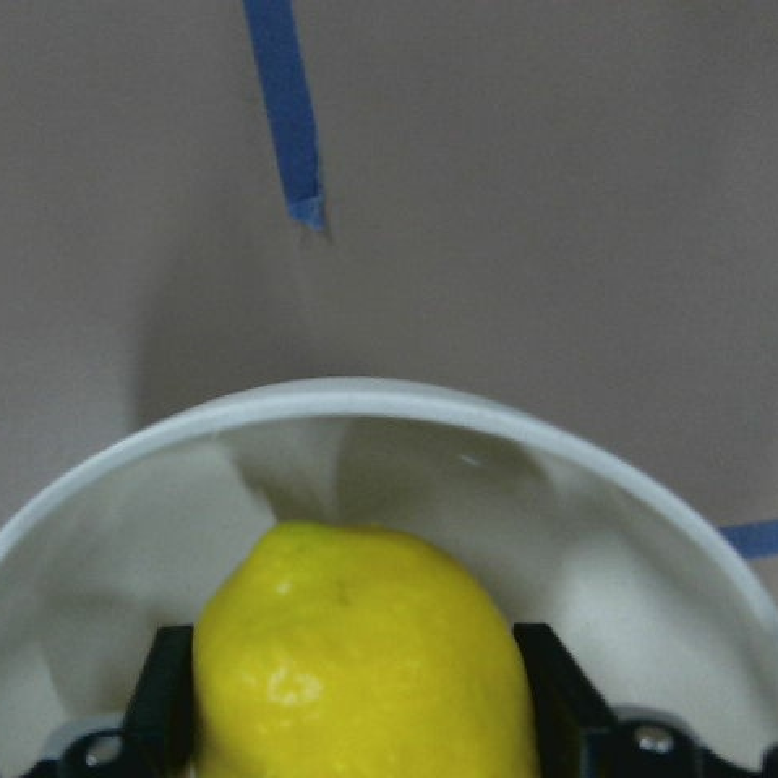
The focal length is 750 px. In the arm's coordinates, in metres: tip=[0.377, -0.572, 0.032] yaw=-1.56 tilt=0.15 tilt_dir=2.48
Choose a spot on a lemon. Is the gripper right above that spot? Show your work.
Lemon: pixel (359, 649)
Going straight down, the gripper lands at: (352, 660)
Gap right in the image ≈ 0.002 m
Gap up in the image ≈ 0.019 m
Image right, in the arm's axes = (cos(yaw), sin(yaw)) = (cos(-1.56), sin(-1.56)) = (0.011, -1.000)
Image up, in the arm's axes = (-sin(yaw), cos(yaw)) = (1.000, 0.011)
Move = gap right × image right + gap up × image up = 0.002 × (0.011, -1.000) + 0.019 × (1.000, 0.011) = (0.019, -0.002) m
Target = tip + move = (0.377, -0.572) + (0.019, -0.002) = (0.396, -0.574) m
Length of the move = √(0.019² + (-0.002)²) = 0.019 m
Lined up (within 0.02 m)? 0.019 < 0.02, so yes
